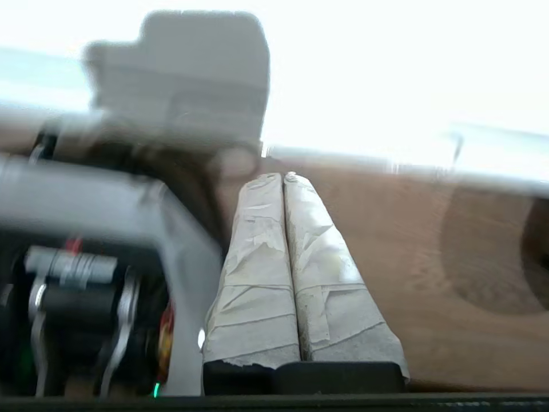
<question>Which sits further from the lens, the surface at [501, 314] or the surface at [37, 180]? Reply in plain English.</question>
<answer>Of the two, the surface at [37, 180] and the surface at [501, 314], the farther is the surface at [501, 314].</answer>
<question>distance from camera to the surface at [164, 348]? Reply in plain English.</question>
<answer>The estimated depth of the surface at [164, 348] from the camera is 62.2 centimeters.</answer>
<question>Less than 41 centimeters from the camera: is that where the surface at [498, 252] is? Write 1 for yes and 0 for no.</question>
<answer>0</answer>
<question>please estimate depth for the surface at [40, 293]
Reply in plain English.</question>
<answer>The distance between the lens and the surface at [40, 293] is 58.2 centimeters.</answer>
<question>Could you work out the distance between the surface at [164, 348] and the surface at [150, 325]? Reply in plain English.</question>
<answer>Taking depth into account, the surface at [164, 348] and the surface at [150, 325] are 4.9 centimeters apart.</answer>
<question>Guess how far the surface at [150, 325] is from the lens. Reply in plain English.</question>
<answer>The camera depth at the surface at [150, 325] is 63.9 centimeters.</answer>
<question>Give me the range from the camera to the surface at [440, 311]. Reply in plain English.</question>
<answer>The camera is separated from the surface at [440, 311] by 91.6 centimeters.</answer>
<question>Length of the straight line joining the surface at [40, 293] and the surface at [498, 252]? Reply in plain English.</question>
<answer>Measured point to point, the surface at [40, 293] and the surface at [498, 252] are 94.4 centimeters apart.</answer>
